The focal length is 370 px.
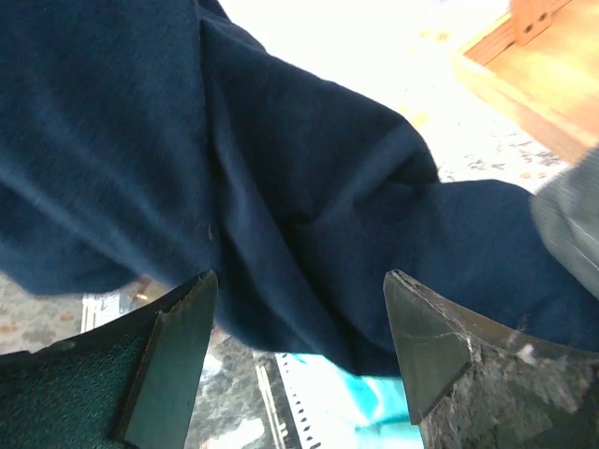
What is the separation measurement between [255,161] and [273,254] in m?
0.041

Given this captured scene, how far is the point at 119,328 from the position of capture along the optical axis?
85mm

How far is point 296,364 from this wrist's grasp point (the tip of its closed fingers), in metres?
0.392

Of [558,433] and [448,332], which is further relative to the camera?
[448,332]

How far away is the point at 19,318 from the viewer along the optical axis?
192.2 cm

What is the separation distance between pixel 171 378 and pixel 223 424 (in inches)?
19.51

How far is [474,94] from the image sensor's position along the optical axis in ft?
1.786

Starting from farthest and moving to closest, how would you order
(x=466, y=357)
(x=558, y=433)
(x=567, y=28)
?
1. (x=567, y=28)
2. (x=466, y=357)
3. (x=558, y=433)

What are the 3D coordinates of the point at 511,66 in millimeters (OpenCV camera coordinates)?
(307, -239, 533)

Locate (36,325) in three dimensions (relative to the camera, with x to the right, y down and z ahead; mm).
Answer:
(-1446, 529, 1968)

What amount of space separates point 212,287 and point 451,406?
0.091m

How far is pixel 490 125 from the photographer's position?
1.682ft

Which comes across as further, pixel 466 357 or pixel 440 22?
pixel 440 22

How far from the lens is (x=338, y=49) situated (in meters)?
0.768

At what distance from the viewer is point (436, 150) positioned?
0.543m

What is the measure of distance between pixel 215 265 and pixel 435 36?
0.678 metres

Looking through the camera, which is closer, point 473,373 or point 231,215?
point 473,373

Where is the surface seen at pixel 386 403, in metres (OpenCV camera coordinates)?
(0.053, 0.112, 0.234)

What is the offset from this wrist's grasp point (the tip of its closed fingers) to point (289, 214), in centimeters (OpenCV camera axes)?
(-0.5, -2.5, 1.6)

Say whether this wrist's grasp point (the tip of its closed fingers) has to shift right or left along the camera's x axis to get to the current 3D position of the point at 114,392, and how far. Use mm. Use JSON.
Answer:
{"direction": "left", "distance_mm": 35}

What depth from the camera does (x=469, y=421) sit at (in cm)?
7.4

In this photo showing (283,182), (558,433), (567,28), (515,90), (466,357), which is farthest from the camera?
(567,28)

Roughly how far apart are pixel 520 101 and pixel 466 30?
25.1 centimetres

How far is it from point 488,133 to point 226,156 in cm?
48.1

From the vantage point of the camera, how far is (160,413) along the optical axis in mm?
90

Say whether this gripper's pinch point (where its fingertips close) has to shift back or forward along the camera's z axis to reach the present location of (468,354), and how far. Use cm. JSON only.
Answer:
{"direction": "back", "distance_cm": 7.5}

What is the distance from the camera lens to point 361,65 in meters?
0.726
